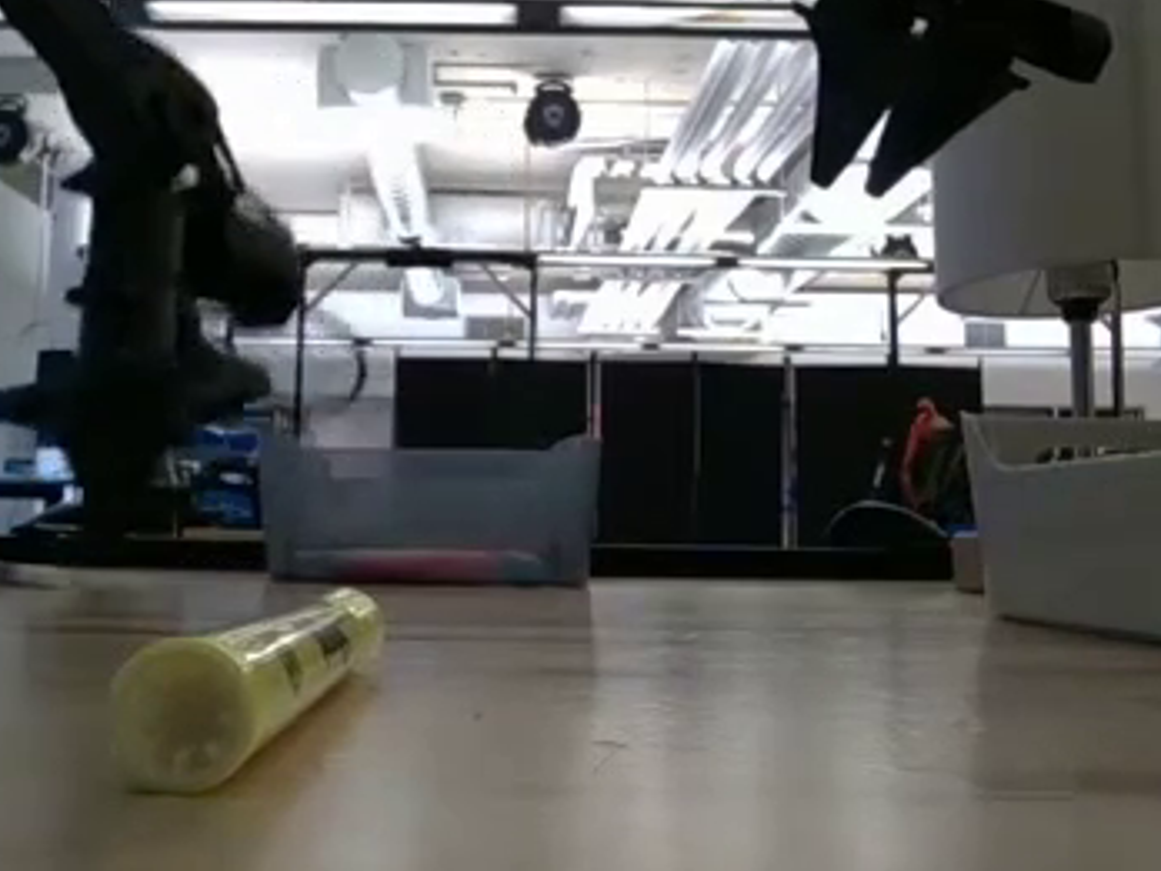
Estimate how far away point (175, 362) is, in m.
0.56
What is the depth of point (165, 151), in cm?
63.0
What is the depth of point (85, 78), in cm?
61.6
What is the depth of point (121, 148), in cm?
64.3
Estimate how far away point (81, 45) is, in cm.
60.7
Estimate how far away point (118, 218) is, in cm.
61.9
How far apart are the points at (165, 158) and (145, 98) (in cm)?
3.5
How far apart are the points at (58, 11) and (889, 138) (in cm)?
44.1
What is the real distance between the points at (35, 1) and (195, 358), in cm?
22.1
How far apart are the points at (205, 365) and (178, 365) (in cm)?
1.5
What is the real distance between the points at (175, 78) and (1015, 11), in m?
0.45
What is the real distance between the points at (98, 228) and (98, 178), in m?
0.03
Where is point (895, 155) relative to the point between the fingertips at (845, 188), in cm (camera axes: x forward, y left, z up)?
-0.4, -2.2, 1.4
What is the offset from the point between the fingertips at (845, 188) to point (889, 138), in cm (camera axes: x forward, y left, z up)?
0.1, -2.0, 2.3
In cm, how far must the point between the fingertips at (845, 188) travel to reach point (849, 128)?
4.0
